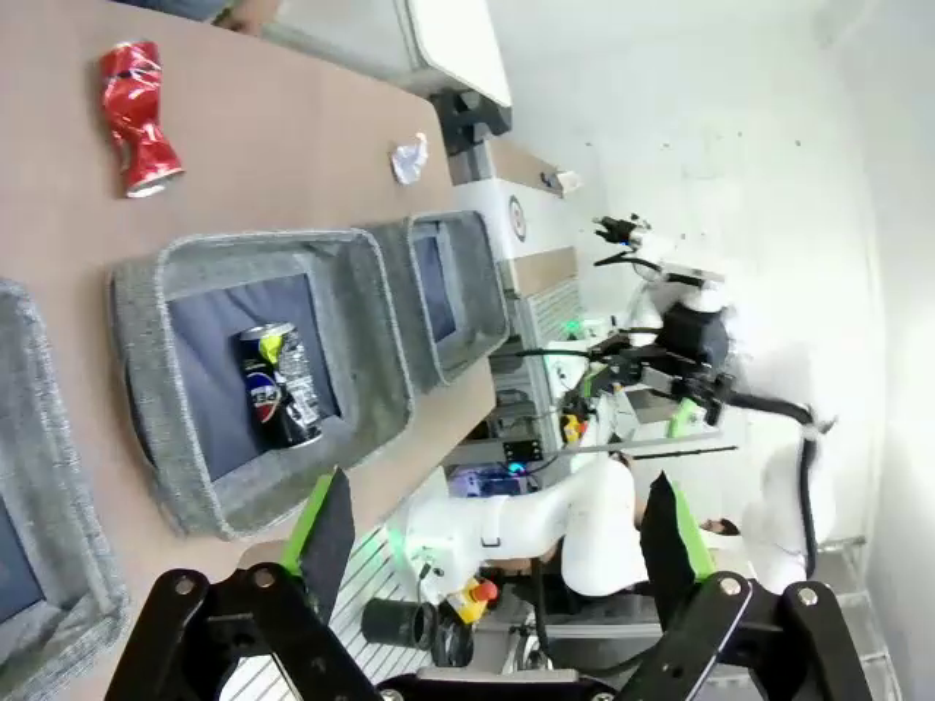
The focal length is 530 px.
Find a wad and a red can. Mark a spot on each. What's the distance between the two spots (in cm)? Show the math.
Wad: at (408, 158), depth ≈ 75.7 cm
Red can: at (135, 100), depth ≈ 31.8 cm
Offset across the image ≈ 19.3 cm
Depth offset = 75.7 - 31.8 = 43.9 cm
Distance = √(offset across the image² + depth offset²) = √(19.3² + 43.9²) = 48.0 cm
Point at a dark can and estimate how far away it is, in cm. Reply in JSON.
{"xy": [278, 383], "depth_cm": 44.9}
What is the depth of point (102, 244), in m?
0.331
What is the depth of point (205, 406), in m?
0.410
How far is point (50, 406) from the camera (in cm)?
22.6
